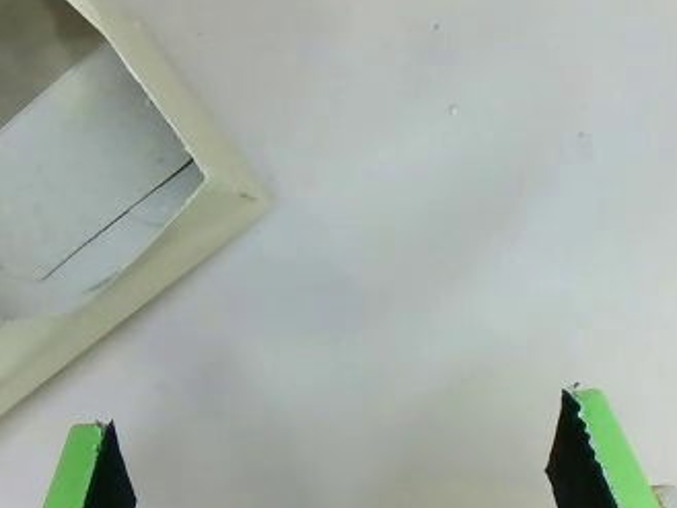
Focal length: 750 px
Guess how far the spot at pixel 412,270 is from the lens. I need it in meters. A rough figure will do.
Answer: 0.24 metres
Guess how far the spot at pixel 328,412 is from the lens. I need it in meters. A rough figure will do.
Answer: 0.24 metres
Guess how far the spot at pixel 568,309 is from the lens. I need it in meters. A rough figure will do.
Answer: 0.23 metres
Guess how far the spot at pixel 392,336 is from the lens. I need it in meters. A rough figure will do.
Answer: 0.24 metres
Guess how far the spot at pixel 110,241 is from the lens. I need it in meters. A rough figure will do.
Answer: 0.25 metres
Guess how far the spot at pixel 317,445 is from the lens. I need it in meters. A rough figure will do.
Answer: 0.24 metres
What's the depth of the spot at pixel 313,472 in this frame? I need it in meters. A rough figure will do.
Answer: 0.24 metres
